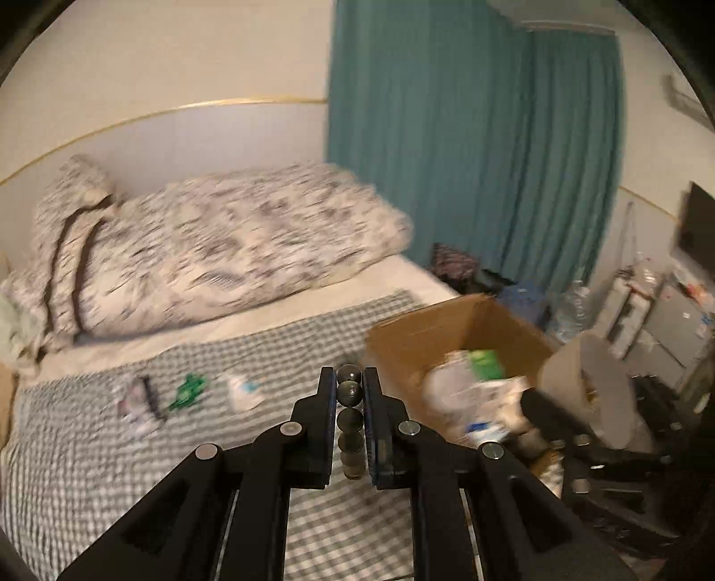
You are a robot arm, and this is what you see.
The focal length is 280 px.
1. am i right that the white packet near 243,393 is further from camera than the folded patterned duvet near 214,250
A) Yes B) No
B
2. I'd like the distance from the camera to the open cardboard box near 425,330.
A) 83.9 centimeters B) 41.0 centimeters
B
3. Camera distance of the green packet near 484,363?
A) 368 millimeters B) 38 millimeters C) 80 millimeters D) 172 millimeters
A
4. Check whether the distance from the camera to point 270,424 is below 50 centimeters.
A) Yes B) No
A
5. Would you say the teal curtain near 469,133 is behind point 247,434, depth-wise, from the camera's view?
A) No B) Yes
B
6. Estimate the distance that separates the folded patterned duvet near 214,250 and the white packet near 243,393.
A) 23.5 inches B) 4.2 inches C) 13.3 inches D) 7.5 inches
C
